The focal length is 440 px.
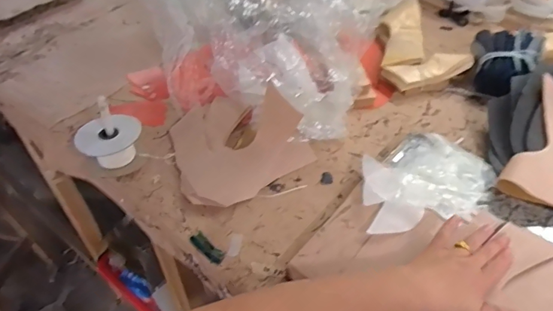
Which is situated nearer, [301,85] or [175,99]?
[301,85]

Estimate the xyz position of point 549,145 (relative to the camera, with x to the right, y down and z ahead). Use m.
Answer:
(0.365, -0.013, 0.588)

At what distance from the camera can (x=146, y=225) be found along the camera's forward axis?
0.634 m

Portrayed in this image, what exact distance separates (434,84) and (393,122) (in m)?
0.105

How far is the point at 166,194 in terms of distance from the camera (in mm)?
620

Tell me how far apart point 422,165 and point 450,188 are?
0.049 metres

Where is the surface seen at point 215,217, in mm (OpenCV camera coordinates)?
(-81, 83, 585)

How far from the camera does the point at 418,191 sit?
22.69 inches

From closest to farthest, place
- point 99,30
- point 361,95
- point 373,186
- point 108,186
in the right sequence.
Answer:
point 373,186, point 108,186, point 361,95, point 99,30

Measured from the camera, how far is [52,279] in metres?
1.281

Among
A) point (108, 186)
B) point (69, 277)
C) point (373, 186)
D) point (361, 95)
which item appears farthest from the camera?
point (69, 277)

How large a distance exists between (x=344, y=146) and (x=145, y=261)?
65.9 centimetres

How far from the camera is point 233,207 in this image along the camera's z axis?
0.598 m

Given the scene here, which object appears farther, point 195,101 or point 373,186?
point 195,101

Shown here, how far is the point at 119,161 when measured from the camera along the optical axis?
2.116 ft

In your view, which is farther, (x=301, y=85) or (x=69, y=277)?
(x=69, y=277)

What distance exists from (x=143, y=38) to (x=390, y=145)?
1.810 ft

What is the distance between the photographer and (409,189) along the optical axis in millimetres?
578

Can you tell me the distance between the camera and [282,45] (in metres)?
0.694

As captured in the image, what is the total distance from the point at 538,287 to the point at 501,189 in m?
0.135

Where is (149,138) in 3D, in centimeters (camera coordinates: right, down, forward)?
(-20.0, -2.7, 69.2)

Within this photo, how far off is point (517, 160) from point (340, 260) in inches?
10.92

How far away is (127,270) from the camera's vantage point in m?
1.077
